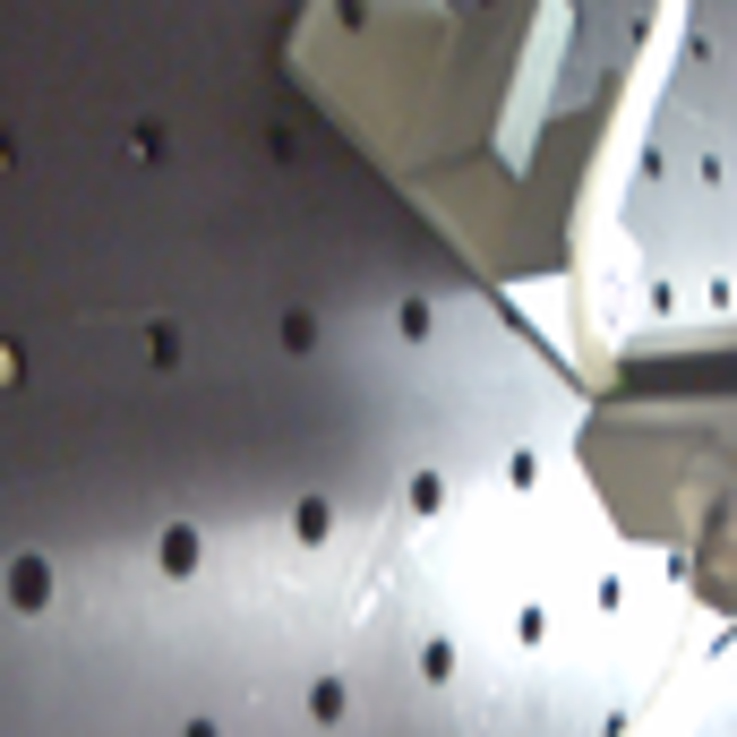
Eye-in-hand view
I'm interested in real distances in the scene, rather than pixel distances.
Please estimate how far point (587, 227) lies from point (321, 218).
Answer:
approx. 0.046 meters
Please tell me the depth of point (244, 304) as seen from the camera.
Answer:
approx. 0.150 meters
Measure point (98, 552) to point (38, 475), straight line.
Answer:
approx. 0.013 meters
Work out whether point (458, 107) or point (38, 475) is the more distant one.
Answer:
point (458, 107)
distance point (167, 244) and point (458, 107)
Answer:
approx. 0.053 meters
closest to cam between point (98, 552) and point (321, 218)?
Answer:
point (98, 552)
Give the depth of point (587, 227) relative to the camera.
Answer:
approx. 0.144 meters
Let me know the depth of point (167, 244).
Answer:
approx. 0.143 meters
